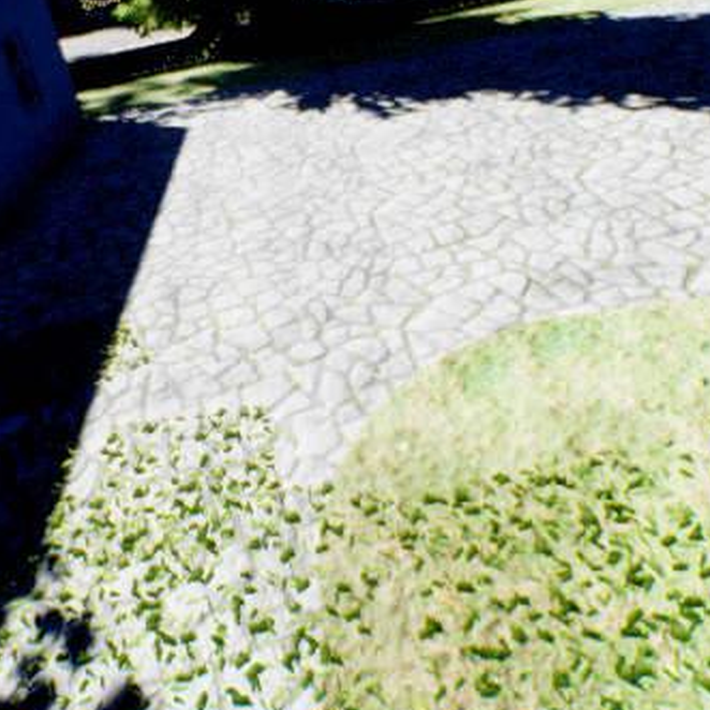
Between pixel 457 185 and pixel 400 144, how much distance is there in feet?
5.99

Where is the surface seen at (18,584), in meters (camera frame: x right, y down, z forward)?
(-2.43, 1.64, 4.95)

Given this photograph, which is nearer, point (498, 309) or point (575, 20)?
point (498, 309)

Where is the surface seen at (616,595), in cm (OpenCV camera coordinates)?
(143, 131, 464)

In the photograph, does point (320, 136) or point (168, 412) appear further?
point (320, 136)

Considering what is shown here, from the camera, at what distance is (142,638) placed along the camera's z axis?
4.59 metres

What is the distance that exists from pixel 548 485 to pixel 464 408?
2.96 ft

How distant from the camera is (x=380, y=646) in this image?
447 cm

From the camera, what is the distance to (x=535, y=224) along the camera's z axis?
808 cm

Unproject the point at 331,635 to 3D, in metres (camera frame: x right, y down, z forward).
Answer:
(-0.19, 1.63, 4.54)

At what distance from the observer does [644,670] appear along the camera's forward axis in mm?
4265

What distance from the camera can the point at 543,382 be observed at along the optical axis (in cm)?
607

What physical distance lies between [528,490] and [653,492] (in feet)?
2.46

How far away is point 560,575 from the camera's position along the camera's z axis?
4.69 m

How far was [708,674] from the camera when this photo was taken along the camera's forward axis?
14.0 feet

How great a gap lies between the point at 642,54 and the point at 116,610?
12.0 m

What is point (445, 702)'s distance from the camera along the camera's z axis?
4225mm

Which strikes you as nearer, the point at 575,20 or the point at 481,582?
the point at 481,582

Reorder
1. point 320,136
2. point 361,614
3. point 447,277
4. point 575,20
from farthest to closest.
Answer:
point 575,20, point 320,136, point 447,277, point 361,614

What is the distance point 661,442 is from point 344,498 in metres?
2.24

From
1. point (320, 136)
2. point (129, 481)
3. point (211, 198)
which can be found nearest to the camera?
point (129, 481)

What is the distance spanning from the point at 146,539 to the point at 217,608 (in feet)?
2.59

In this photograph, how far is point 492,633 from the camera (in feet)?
14.8
